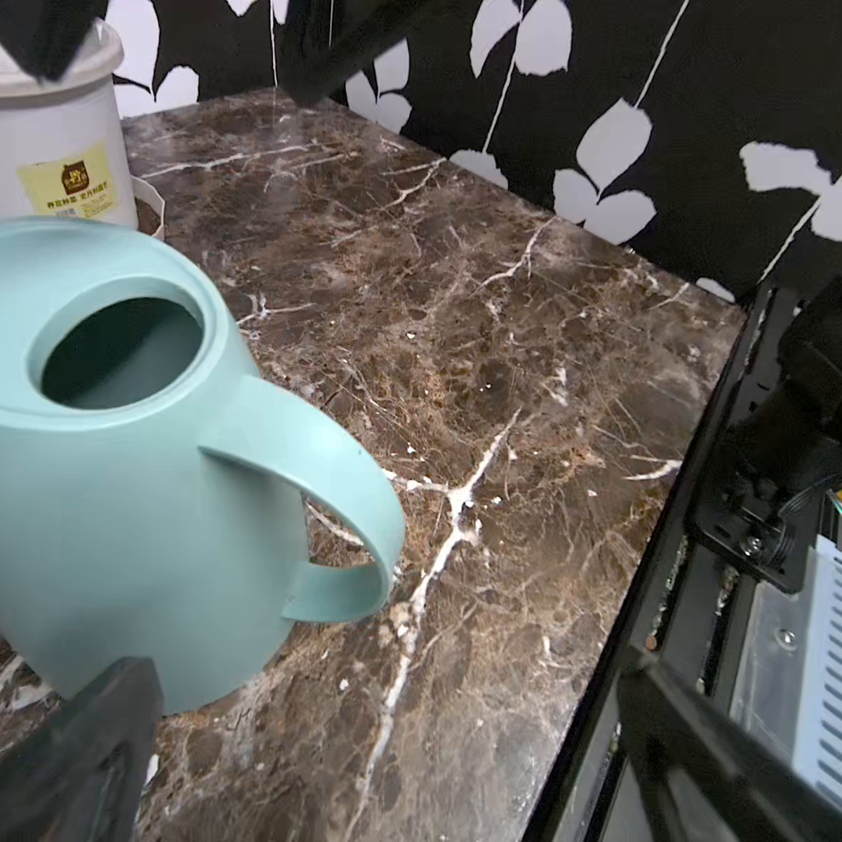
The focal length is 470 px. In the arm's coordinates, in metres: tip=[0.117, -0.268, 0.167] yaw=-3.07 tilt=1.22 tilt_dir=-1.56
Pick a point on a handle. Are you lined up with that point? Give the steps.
Handle: at (269, 431)
Spot straight below the gripper: (327, 784)
Gap right in the image ≈ -0.034 m
Gap up in the image ≈ 0.066 m
Image right, in the arm's axes = (cos(yaw), sin(yaw)) = (cos(-3.07), sin(-3.07)) = (-0.997, -0.072)
Image up, in the arm's axes = (-sin(yaw), cos(yaw)) = (0.072, -0.997)
Move = gap right × image right + gap up × image up = -0.034 × (-0.997, -0.072) + 0.066 × (0.072, -0.997) = (0.039, -0.063) m
Goal = tip + move = (0.117, -0.268) + (0.039, -0.063) = (0.156, -0.331) m
Length of the move = √(0.039² + (-0.063)²) = 0.074 m
Lined up (within 0.02 m)? 0.074 ≥ 0.02, so no
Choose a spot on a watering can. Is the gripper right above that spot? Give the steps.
Watering can: at (114, 457)
Spot straight below the gripper: (327, 784)
Gap right in the image ≈ -0.071 m
Gap up in the image ≈ 0.048 m
Image right, in the arm's axes = (cos(yaw), sin(yaw)) = (cos(-3.07), sin(-3.07)) = (-0.997, -0.072)
Image up, in the arm's axes = (-sin(yaw), cos(yaw)) = (0.072, -0.997)
Move = gap right × image right + gap up × image up = -0.071 × (-0.997, -0.072) + 0.048 × (0.072, -0.997) = (0.074, -0.043) m
Goal = tip + move = (0.117, -0.268) + (0.074, -0.043) = (0.191, -0.311) m
Length of the move = √(0.074² + (-0.043)²) = 0.086 m
Lined up (within 0.02 m)? 0.086 ≥ 0.02, so no
